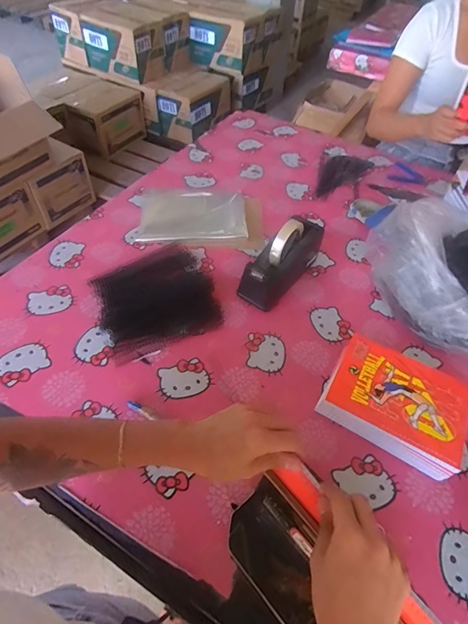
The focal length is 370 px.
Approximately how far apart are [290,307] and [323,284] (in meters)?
0.108

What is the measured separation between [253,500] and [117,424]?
234 mm

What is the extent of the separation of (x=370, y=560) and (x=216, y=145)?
1130mm

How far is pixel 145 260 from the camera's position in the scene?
79.2 centimetres

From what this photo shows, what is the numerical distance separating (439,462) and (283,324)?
1.102ft

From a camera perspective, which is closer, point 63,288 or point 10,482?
point 10,482

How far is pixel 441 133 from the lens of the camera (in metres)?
0.884

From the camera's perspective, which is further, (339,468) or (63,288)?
(63,288)

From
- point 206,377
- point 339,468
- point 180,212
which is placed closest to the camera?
point 339,468

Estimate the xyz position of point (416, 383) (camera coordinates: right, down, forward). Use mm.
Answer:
(292, 115, 585)

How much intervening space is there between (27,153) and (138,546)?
71.33 inches

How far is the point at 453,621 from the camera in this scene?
1.473 feet

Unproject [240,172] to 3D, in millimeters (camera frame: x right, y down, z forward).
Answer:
(19, -409, 1071)

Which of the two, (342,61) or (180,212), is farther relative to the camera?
(342,61)

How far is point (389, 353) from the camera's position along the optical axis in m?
0.619

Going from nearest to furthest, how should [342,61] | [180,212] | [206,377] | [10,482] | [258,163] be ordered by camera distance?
1. [10,482]
2. [206,377]
3. [180,212]
4. [258,163]
5. [342,61]

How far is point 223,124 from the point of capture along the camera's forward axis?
1.255m

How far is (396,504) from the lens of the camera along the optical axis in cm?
52.6

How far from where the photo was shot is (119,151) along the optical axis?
258.8cm

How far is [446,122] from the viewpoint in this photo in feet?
2.844

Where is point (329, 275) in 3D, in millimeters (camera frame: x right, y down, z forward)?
(211, -80, 812)

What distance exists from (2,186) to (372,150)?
162.1 centimetres

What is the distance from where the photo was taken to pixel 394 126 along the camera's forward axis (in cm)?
99.3
